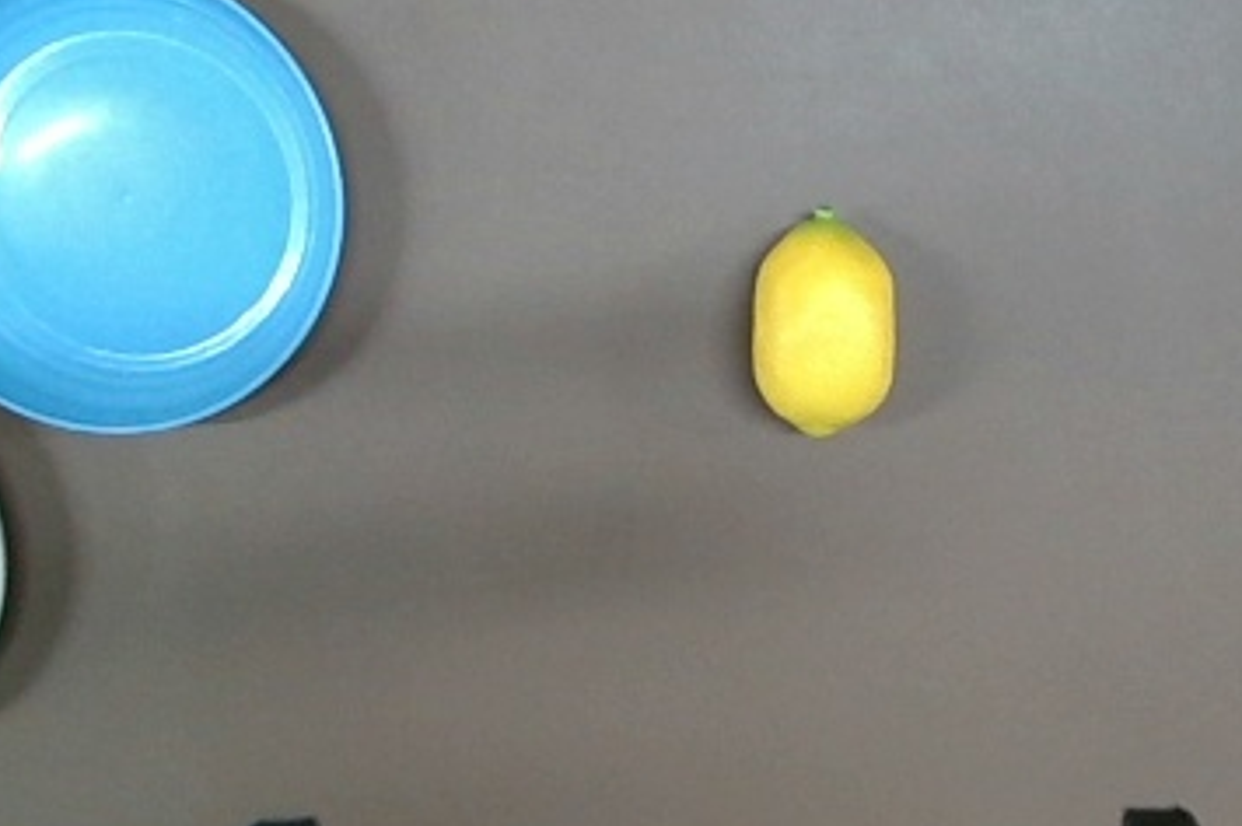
- I'm wondering whether the lemon is less wide than 20 millimetres.
- no
- How long is it, the lemon in mm?
- approx. 94 millimetres
- Taking depth into account, what's the distance between the lemon at column 820, row 281 and the blue plate at column 96, row 148 in mm?
- approx. 312 millimetres
